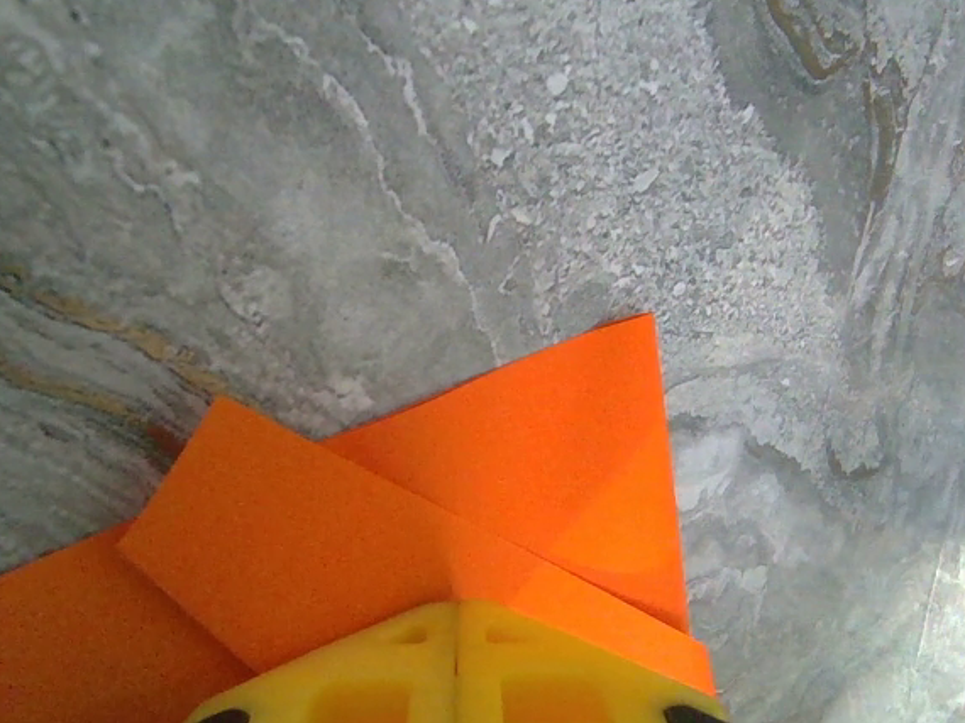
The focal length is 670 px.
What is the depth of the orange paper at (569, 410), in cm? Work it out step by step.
True size: about 3.6 cm
Edge pixels: (505, 538), (614, 324)
Size in the image = sqrt((614 - 505)^2 + (538 - 324)^2) = 240 px
Depth = focal length * true size / size in the image = 670 * 3.6 / 240 = 10.1 cm
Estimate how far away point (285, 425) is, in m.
0.072
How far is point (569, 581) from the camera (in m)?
0.098
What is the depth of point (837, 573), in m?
0.186
